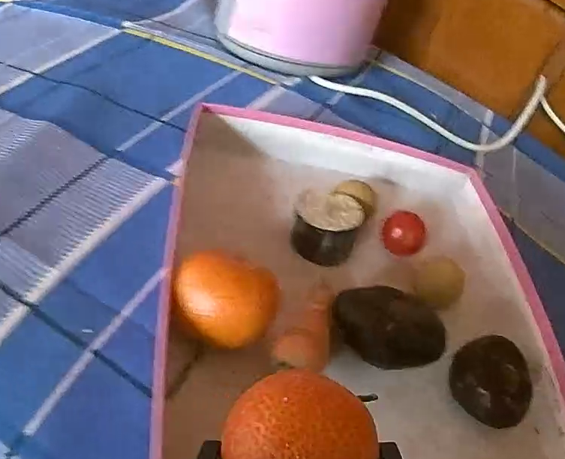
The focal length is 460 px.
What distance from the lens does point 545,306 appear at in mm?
273

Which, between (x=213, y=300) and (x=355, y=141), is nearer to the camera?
(x=213, y=300)

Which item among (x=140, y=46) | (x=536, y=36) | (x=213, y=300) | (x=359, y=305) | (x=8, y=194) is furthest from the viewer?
(x=536, y=36)

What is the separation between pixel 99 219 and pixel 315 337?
4.70 inches

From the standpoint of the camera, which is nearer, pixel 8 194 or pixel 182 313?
pixel 182 313

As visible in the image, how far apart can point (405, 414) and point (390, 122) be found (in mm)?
253

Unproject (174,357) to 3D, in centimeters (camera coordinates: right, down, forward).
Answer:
(-4.1, 4.7, 16.6)

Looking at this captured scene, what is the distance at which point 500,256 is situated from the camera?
0.249 metres

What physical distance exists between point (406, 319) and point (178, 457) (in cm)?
10.2

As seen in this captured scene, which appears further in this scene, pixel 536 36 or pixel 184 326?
pixel 536 36

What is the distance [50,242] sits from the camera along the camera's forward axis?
0.636ft

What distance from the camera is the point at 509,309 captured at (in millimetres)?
230

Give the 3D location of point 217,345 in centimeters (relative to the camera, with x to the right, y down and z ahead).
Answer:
(-2.4, 4.2, 16.2)

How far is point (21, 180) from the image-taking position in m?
0.218

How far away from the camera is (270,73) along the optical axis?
0.369m

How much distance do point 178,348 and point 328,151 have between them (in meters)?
0.157

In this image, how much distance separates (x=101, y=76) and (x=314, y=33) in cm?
16.9

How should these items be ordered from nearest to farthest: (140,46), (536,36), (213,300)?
(213,300)
(140,46)
(536,36)

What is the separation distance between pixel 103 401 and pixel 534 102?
15.68 inches

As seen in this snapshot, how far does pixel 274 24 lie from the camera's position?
352 millimetres

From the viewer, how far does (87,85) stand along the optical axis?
30.2 centimetres

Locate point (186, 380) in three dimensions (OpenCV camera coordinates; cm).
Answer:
(-3.6, 5.5, 16.2)

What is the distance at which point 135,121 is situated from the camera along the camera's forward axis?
281 millimetres
